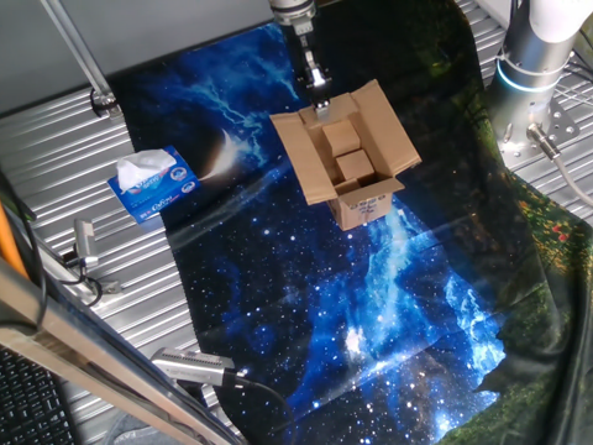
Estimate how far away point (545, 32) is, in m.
0.947
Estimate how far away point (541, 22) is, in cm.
92.7
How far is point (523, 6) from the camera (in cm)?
95.9
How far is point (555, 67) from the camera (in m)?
1.026
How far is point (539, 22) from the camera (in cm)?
93.1
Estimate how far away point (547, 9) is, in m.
0.897
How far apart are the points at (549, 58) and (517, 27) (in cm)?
7.8
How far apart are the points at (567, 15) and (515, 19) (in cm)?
10.9
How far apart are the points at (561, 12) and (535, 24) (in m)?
0.047
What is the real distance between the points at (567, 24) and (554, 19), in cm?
2.9
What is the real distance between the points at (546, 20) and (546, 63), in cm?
10.5
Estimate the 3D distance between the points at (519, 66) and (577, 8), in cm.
15.8
